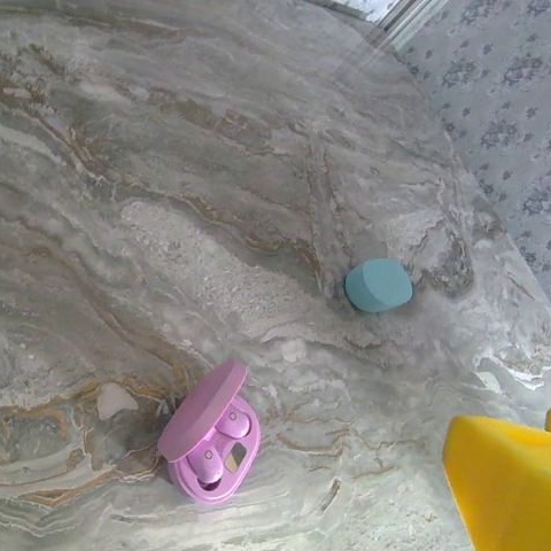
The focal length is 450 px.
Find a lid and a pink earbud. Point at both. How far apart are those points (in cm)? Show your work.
Lid: pixel (206, 404), depth ≈ 20.4 cm
Pink earbud: pixel (233, 424), depth ≈ 23.7 cm
Offset across the image ≈ 2.5 cm
Depth offset = 23.7 − 20.4 = 3.3 cm
Straight-line distance = √(offset across the image² + depth offset²) = √(2.5² + 3.3²) = 4.1 cm
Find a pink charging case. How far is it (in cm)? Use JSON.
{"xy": [220, 444], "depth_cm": 23.4}
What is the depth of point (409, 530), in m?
0.29
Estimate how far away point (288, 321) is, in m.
0.32
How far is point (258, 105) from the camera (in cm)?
42.2
